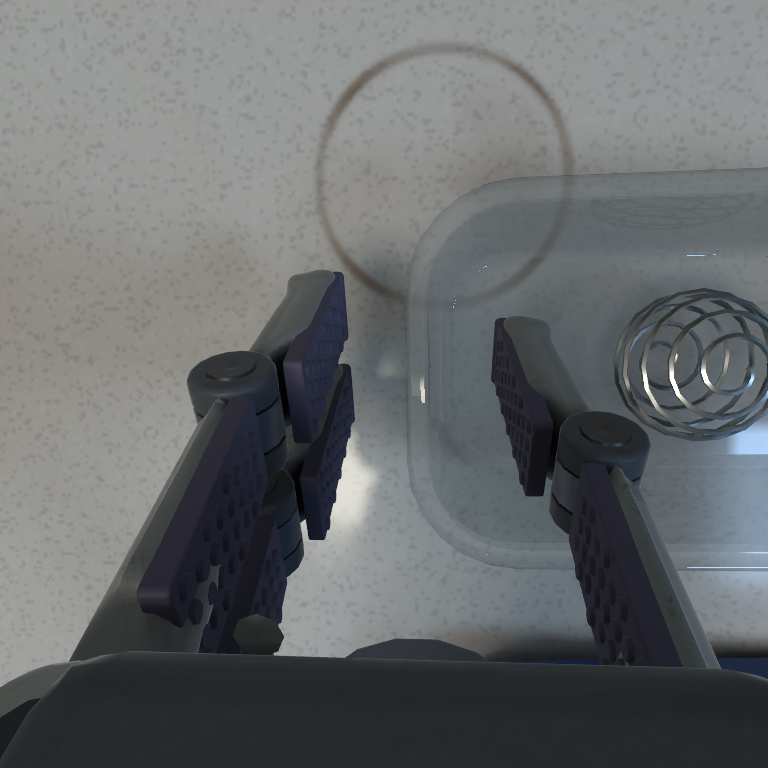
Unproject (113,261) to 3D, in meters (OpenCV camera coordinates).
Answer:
(-0.093, -0.042, 0.192)

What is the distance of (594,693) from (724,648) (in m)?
0.22

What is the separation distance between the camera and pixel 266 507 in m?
0.10

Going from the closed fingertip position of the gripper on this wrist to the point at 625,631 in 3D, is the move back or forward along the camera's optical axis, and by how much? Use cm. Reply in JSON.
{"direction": "back", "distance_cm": 6.3}

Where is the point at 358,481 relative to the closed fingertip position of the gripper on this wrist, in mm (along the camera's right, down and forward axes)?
(-18, 34, 62)

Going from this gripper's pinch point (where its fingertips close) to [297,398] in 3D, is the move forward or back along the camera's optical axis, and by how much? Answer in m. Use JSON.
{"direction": "back", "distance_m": 0.031}

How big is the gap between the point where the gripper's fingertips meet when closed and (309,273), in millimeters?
38

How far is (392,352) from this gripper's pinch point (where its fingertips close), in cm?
5.7

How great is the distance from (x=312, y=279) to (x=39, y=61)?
0.14m

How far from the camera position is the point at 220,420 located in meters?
0.08

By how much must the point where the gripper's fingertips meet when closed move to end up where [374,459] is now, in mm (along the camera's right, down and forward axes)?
(-12, 26, 60)

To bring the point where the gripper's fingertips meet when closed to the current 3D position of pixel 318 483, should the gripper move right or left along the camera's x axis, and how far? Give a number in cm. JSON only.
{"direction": "left", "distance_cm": 2.2}

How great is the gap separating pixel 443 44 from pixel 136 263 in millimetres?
124

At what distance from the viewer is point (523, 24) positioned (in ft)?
0.57

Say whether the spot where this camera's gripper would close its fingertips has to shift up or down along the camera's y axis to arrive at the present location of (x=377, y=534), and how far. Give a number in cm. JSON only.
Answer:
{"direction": "down", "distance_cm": 5.3}

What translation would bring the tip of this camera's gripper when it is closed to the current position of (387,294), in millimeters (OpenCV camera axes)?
(-8, -30, 53)

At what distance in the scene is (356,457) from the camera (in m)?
0.19

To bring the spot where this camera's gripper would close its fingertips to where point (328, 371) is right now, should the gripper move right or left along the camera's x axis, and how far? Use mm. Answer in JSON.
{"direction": "left", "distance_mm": 21}

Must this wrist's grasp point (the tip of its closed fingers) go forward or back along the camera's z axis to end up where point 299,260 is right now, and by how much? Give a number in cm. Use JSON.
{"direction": "forward", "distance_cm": 5.5}

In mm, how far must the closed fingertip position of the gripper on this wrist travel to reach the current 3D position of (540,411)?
35
